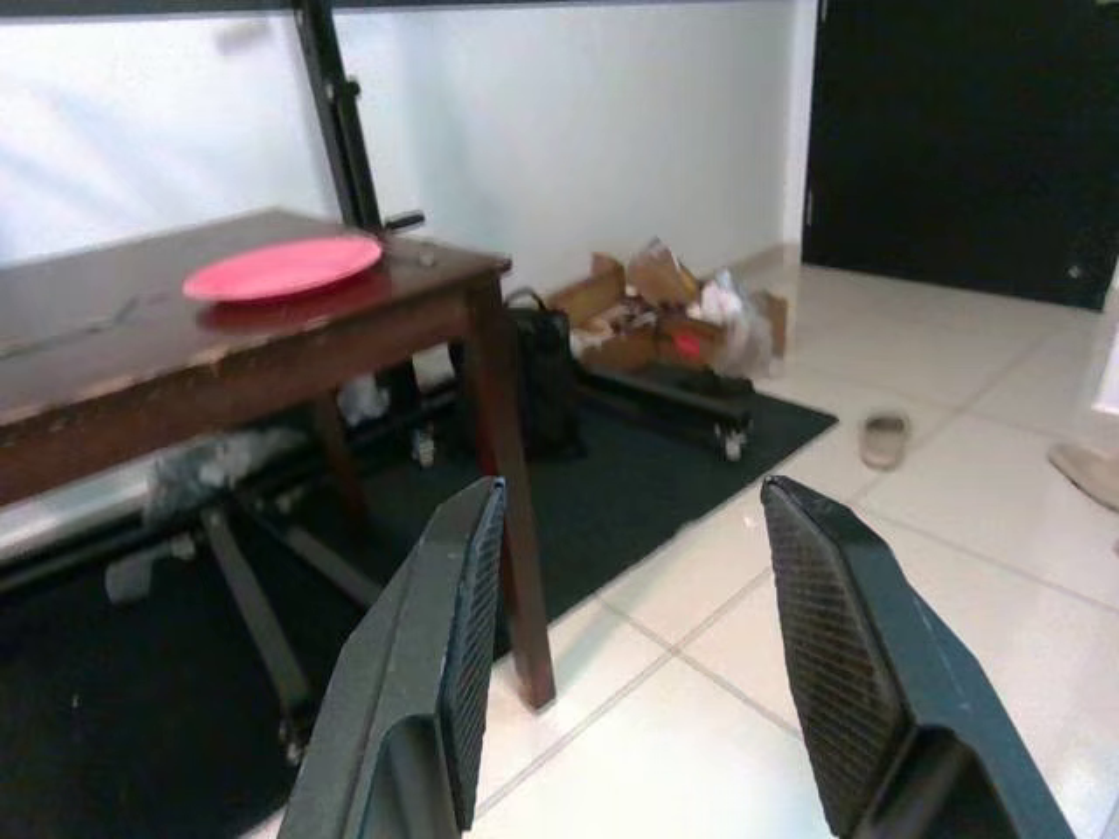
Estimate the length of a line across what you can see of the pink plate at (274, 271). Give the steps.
True size ≈ 19.8 cm
Edge pixels: (184, 291), (382, 249)
Size in the image = √((382 − 184)² + (291 − 249)²) = 202 px
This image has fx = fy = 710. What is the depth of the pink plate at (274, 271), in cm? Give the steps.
Depth = focal length × true size / size in the image = 710 × 19.8 / 202 = 69.6 cm
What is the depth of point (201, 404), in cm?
57.7
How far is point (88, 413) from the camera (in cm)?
52.2
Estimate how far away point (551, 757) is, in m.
0.928
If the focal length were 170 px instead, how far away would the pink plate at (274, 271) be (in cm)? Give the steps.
Depth = focal length × true size / size in the image = 170 × 19.8 / 202 = 16.7 cm
